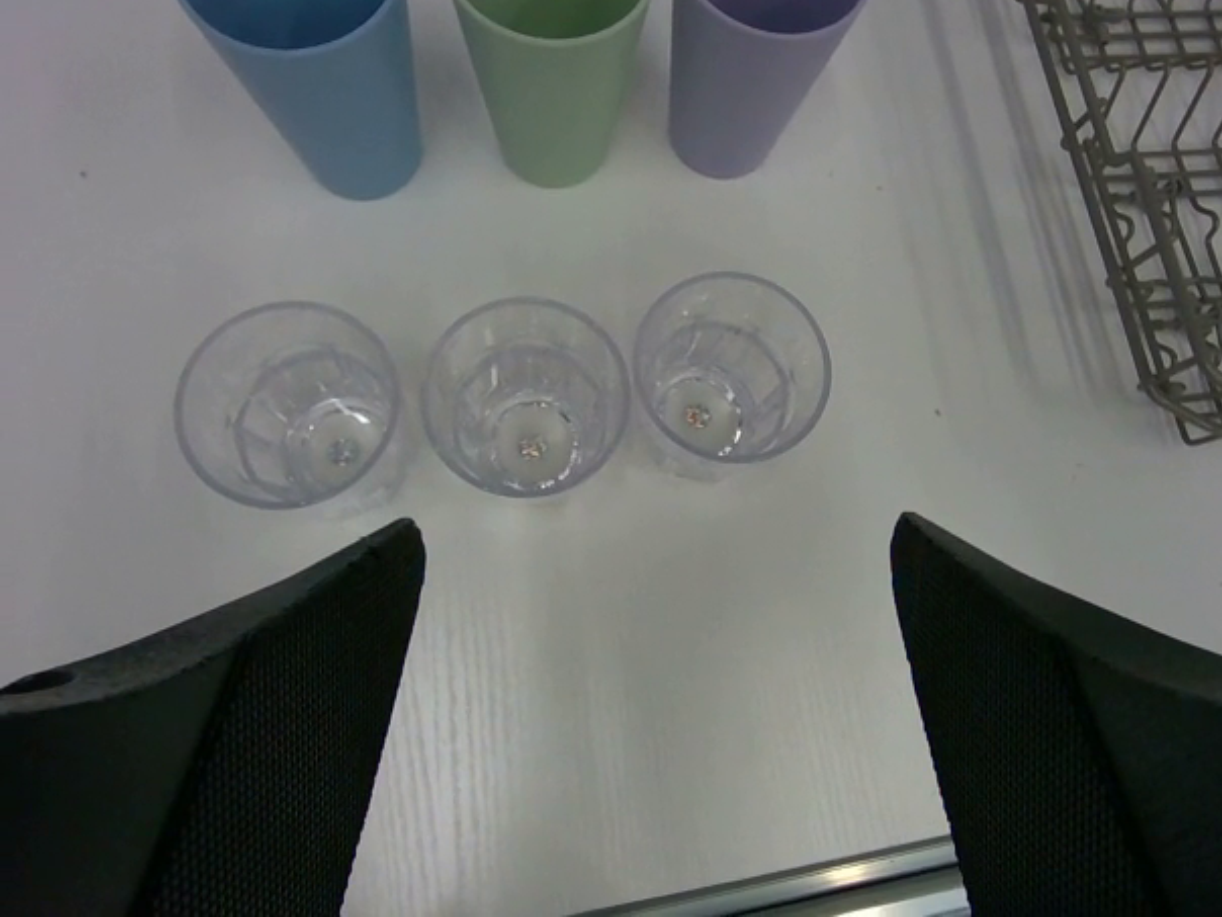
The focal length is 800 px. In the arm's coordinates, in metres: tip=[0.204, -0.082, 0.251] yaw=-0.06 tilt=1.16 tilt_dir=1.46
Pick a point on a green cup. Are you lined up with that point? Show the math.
Green cup: pixel (551, 15)
Spot straight below the gripper: (595, 612)
Offset right in the image ≈ -0.031 m
Offset up in the image ≈ 0.283 m
Image right, in the arm's axes = (cos(yaw), sin(yaw)) = (cos(-0.06), sin(-0.06)) = (0.998, -0.060)
Image up, in the arm's axes = (-sin(yaw), cos(yaw)) = (0.060, 0.998)
Move = offset right × image right + offset up × image up = -0.031 × (0.998, -0.060) + 0.283 × (0.060, 0.998) = (-0.014, 0.284) m
Target = tip + move = (0.204, -0.082) + (-0.014, 0.284) = (0.190, 0.202) m
Distance to move = √((-0.014)² + 0.284²) = 0.284 m
Lined up (within 0.02 m)? 0.284 ≥ 0.02, so no
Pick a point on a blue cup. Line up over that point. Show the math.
Blue cup: pixel (308, 21)
Spot straight below the gripper: (595, 612)
Offset right in the image ≈ -0.144 m
Offset up in the image ≈ 0.268 m
Image right, in the arm's axes = (cos(yaw), sin(yaw)) = (cos(-0.06), sin(-0.06)) = (0.998, -0.060)
Image up, in the arm's axes = (-sin(yaw), cos(yaw)) = (0.060, 0.998)
Move = offset right × image right + offset up × image up = -0.144 × (0.998, -0.060) + 0.268 × (0.060, 0.998) = (-0.128, 0.276) m
Target = tip + move = (0.204, -0.082) + (-0.128, 0.276) = (0.076, 0.194) m
Distance to move = √((-0.128)² + 0.276²) = 0.304 m
Lined up before the move (within 0.02 m)? 0.304 ≥ 0.02, so no
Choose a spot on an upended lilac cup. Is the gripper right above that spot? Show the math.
Upended lilac cup: pixel (743, 51)
Spot straight below the gripper: (595, 612)
Offset right in the image ≈ 0.053 m
Offset up in the image ≈ 0.228 m
Image right, in the arm's axes = (cos(yaw), sin(yaw)) = (cos(-0.06), sin(-0.06)) = (0.998, -0.060)
Image up, in the arm's axes = (-sin(yaw), cos(yaw)) = (0.060, 0.998)
Move = offset right × image right + offset up × image up = 0.053 × (0.998, -0.060) + 0.228 × (0.060, 0.998) = (0.067, 0.224) m
Target = tip + move = (0.204, -0.082) + (0.067, 0.224) = (0.271, 0.142) m
Distance to move = √(0.067² + 0.224²) = 0.234 m
Lined up (within 0.02 m)? 0.234 ≥ 0.02, so no
